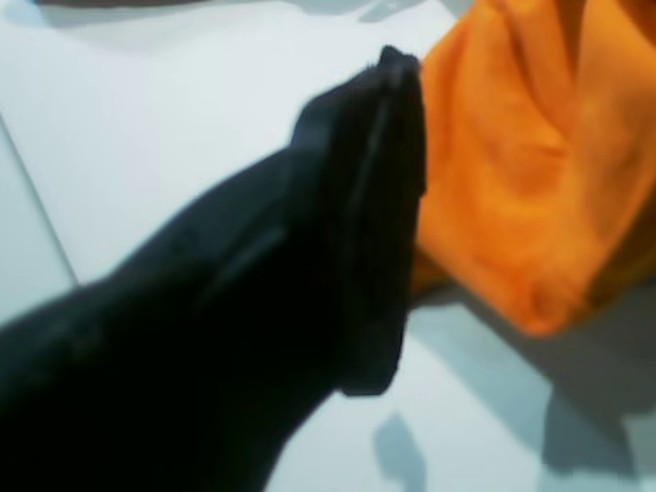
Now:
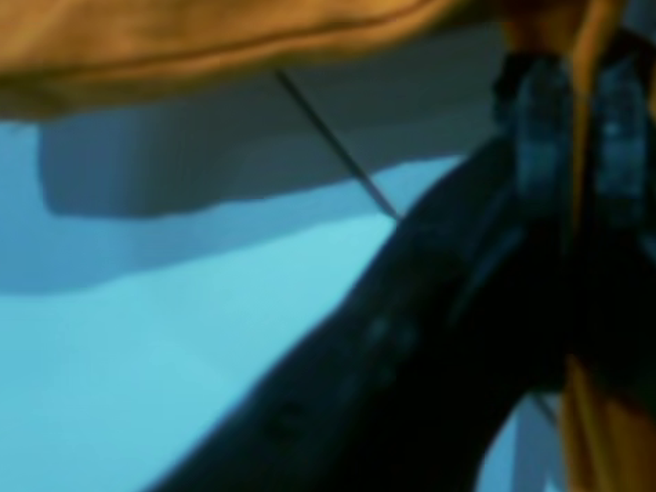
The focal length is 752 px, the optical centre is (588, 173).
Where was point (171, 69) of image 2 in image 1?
moved
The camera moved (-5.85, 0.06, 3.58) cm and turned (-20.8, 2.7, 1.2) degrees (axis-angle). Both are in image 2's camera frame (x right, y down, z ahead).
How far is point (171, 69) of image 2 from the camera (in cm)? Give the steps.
Match in image 1: it moved, so can't triangulate
Estimated depth: about 10.6 cm
